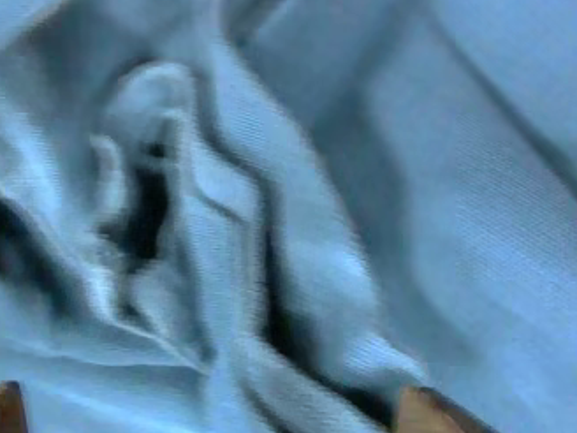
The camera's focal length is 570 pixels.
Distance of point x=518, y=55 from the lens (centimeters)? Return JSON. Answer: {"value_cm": 17.1}
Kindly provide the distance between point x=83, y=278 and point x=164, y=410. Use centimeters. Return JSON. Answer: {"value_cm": 5.6}
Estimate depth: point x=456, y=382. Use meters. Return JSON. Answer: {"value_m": 0.180}
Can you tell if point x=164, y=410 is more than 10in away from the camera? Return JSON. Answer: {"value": false}
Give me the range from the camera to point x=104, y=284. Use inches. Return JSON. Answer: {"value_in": 6.4}
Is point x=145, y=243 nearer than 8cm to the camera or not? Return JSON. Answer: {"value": false}
